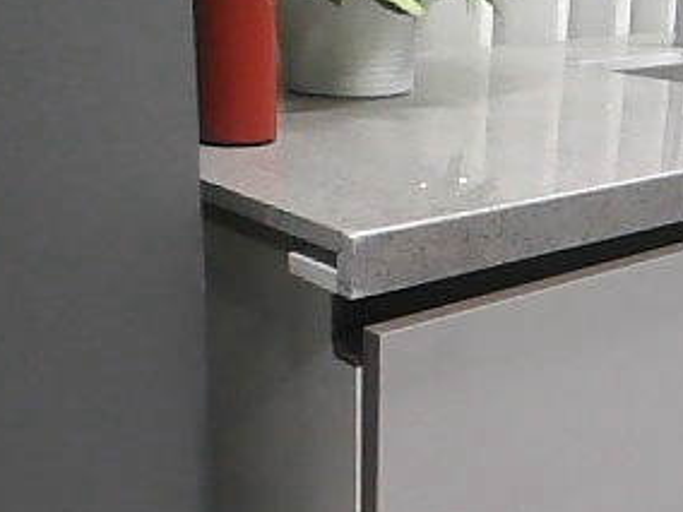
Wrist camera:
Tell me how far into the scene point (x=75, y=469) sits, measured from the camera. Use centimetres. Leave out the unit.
68.3
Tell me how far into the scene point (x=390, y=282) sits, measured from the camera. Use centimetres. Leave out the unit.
77.4
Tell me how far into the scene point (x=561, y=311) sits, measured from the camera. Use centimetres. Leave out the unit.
86.8
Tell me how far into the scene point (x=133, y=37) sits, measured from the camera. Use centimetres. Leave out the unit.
65.0
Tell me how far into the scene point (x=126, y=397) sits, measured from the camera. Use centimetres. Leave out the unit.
69.9
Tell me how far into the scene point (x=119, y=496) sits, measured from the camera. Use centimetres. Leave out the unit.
70.7
